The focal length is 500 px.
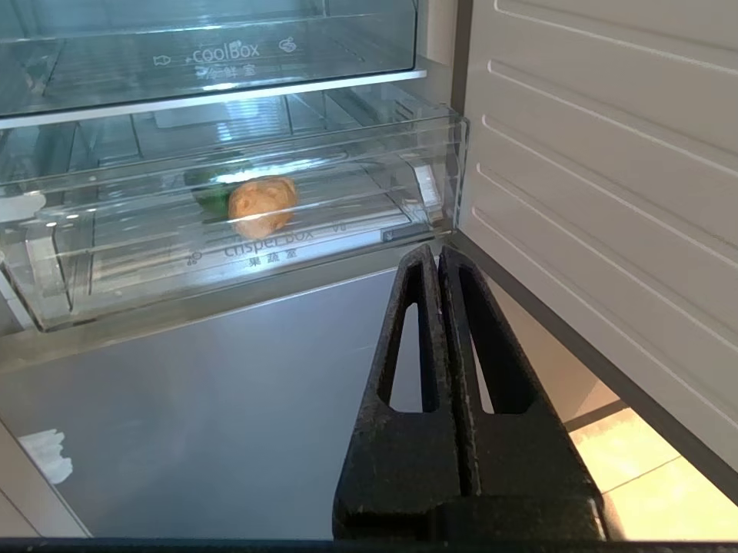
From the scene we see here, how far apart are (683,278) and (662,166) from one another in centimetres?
8.6

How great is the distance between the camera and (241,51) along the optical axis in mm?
539

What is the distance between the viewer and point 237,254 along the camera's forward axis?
2.073 feet

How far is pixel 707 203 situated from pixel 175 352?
1.789 ft

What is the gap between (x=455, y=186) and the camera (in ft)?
2.030

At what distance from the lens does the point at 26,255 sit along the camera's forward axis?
544mm

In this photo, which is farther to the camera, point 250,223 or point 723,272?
point 250,223

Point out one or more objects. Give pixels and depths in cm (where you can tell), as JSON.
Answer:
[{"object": "bun", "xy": [262, 203]}, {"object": "fridge drawer", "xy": [132, 269], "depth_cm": 59.2}]

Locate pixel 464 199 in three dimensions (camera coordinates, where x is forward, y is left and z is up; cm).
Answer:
(61.2, -11.9, 9.5)

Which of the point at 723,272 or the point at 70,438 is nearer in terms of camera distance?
the point at 723,272

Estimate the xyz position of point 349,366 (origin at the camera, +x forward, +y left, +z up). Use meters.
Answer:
(0.709, 0.027, -0.128)

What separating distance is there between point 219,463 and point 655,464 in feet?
3.400

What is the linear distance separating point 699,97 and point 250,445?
25.98 inches

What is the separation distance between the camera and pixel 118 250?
596 millimetres

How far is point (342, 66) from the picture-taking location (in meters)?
0.590

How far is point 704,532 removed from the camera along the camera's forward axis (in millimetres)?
1055

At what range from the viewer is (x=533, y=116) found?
46.0cm
